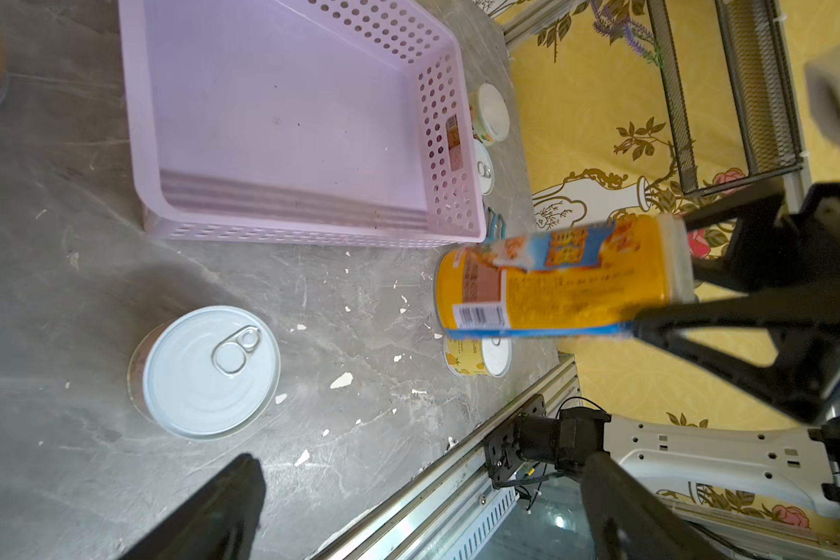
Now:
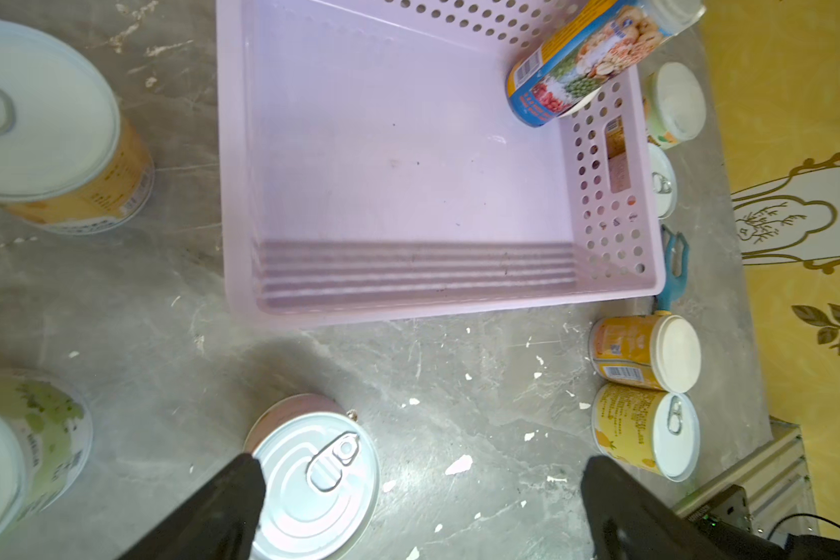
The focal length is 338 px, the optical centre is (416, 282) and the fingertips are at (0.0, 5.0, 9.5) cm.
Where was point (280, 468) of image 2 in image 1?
[187, 353]
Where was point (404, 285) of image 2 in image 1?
[291, 216]
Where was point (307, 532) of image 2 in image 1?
[214, 407]
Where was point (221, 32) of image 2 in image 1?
out of view
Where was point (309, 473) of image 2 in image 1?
[215, 357]
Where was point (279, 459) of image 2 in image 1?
[185, 345]
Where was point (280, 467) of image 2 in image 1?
[186, 352]
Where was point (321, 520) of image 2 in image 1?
[228, 397]
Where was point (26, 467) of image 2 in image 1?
out of view
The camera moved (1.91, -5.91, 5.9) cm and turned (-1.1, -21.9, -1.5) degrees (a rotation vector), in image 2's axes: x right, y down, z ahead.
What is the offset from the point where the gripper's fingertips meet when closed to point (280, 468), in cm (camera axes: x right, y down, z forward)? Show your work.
Same point in image 1: (187, 353)
Lens distortion: small
With the camera's turn undone = (187, 353) rotated by (1.1, 21.9, 1.5) degrees = (342, 332)
Parallax in y = 332 − 468 = -136 px
Pixels from centre = 332 − 282 = 50 px
Depth = (focal length × move down − pixels from centre × move ahead) / parallax = (338 × (-5.91) − 50 × 5.9) / (-136) = (-1997.58 − 295) / (-136) = -2292.58 / (-136) = 16.9 cm
Right of the camera ≈ -6.8 cm
Down from the camera ≈ 8.7 cm
Offset = (right, down, depth) − fingertips = (-6.8, 8.7, 16.9) − (0.0, 5.0, 9.5) = (-6.8, 3.7, 7.4) cm
Is that point where the fingertips would close? no
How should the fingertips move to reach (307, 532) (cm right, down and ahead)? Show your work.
Same point in image 1: (214, 407)
Lens distortion: small
With the camera's turn undone = (214, 407) rotated by (1.1, 21.9, 1.5) degrees = (361, 381)
Parallax in y = 381 − 532 = -151 px
Pixels from centre = 381 − 282 = 99 px
Depth = (focal length × move down − pixels from centre × move ahead) / parallax = (338 × (-5.91) − 99 × 5.9) / (-151) = (-1997.58 − 584.1) / (-151) = -2581.68 / (-151) = 17.1 cm
Right of the camera ≈ -5.5 cm
Down from the camera ≈ 11.9 cm
Offset = (right, down, depth) − fingertips = (-5.5, 11.9, 17.1) − (0.0, 5.0, 9.5) = (-5.5, 6.9, 7.6) cm
Is that point where the fingertips would close? no
